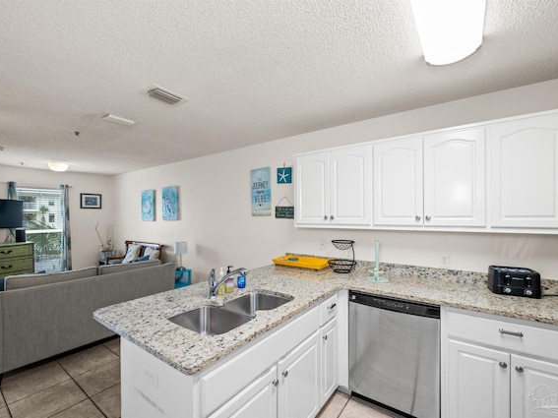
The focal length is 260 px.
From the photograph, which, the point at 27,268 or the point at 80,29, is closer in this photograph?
the point at 80,29

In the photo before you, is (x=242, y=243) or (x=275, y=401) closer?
(x=275, y=401)

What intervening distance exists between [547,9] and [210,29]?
160 centimetres

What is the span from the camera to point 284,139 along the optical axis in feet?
10.8

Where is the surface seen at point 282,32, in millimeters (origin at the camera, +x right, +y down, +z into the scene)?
(19, -923, 1376)

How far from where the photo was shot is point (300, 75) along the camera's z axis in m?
1.81

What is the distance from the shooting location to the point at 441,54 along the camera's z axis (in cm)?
145

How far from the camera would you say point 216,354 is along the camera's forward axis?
43.0 inches

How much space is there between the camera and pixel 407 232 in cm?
249

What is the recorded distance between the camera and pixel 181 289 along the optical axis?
1.99 meters

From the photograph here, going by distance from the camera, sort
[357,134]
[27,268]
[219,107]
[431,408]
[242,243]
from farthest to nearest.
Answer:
1. [27,268]
2. [242,243]
3. [357,134]
4. [219,107]
5. [431,408]

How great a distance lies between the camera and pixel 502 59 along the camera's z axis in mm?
1681

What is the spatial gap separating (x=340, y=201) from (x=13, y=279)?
124 inches

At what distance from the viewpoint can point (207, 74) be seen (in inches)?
69.0

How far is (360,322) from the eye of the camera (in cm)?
209

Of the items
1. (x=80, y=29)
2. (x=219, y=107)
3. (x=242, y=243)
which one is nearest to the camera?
(x=80, y=29)

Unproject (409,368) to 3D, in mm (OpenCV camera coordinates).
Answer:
(914, 1117, 1878)

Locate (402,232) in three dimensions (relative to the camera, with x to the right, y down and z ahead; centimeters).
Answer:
(115, 22, 252)

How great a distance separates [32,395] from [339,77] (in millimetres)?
3510

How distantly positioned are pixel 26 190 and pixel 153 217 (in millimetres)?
2581

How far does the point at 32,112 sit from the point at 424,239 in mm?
3731

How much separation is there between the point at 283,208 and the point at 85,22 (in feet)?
8.02

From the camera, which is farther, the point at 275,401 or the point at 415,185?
the point at 415,185
